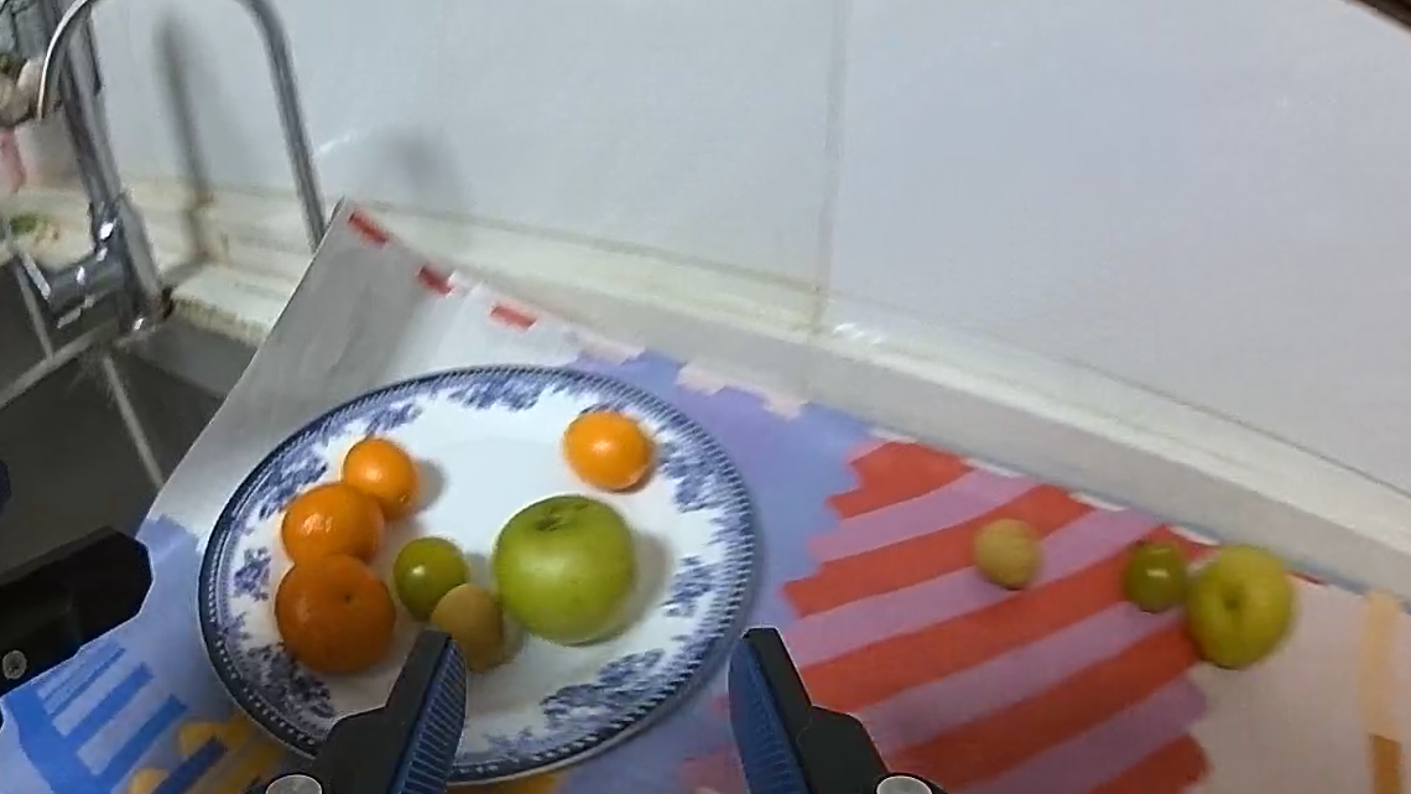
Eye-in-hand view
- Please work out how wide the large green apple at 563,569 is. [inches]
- Around 1.9 inches
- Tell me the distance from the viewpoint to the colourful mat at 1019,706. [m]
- Around 0.223 meters
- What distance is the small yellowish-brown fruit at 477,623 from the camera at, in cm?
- Around 24.1 centimeters
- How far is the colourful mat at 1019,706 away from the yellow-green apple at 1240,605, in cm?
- Around 9.8 centimeters
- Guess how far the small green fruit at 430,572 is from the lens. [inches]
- Around 10.2 inches
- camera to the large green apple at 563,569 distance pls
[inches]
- Around 9.3 inches
